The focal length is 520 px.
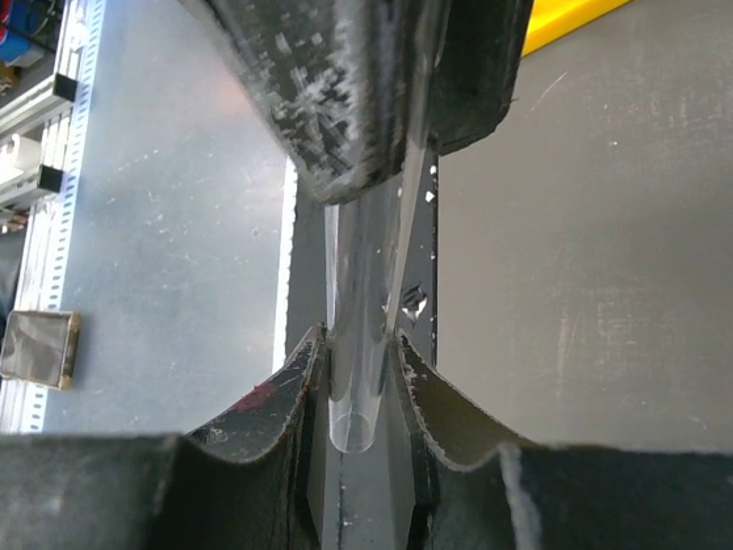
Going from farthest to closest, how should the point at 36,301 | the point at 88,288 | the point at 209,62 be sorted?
1. the point at 36,301
2. the point at 88,288
3. the point at 209,62

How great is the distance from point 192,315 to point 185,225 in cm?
8.5

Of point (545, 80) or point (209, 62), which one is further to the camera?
point (209, 62)

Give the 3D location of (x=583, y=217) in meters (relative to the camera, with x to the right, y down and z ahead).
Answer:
(0.112, -0.030, 0.262)

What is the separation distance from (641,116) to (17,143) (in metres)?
0.76

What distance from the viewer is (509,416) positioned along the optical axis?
0.27m

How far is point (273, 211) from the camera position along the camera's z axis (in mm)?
394

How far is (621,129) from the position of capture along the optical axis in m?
0.26

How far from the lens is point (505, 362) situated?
27.4 cm

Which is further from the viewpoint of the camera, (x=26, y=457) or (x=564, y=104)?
(x=564, y=104)

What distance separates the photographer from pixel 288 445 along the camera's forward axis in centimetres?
7.0

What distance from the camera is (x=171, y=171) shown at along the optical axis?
48.9 centimetres

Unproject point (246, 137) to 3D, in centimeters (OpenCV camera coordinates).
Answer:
(-10.1, -11.6, 43.1)

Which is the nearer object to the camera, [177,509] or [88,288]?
[177,509]

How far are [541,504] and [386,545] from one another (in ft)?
0.98

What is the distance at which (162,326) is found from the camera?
1.488ft

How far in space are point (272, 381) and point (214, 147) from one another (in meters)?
0.40

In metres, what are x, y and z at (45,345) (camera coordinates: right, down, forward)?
(-0.340, 0.075, 0.546)

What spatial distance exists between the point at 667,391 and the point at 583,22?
7.76 inches

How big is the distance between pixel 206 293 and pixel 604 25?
337 mm

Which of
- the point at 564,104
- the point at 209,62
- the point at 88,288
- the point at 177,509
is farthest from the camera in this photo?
the point at 88,288

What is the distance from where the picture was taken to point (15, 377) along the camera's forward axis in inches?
22.67

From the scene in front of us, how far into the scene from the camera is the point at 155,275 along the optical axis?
473 mm
